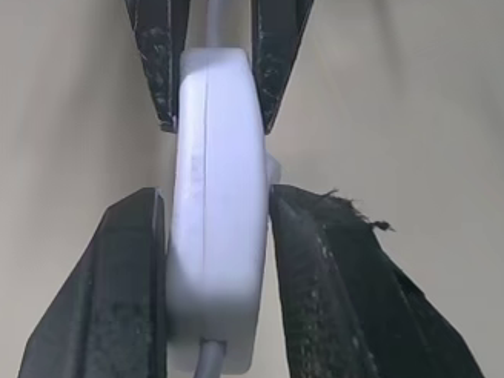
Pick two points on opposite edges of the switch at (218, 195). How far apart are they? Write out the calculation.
Real size ≈ 1.4 cm
Edges: (175, 192), (268, 199)
Apparent size = √((268 − 175)² + (199 − 192)²) = 93 px
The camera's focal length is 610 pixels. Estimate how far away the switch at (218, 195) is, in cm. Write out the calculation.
Distance from the camera = focal length × real size ÷ apparent size = 610 × 1.4 ÷ 93 = 9.2 cm
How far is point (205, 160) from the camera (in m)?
0.09
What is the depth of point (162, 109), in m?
0.11
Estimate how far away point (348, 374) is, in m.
0.07
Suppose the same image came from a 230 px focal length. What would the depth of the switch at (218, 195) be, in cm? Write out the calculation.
Distance from the camera = focal length × real size ÷ apparent size = 230 × 1.4 ÷ 93 = 3.5 cm
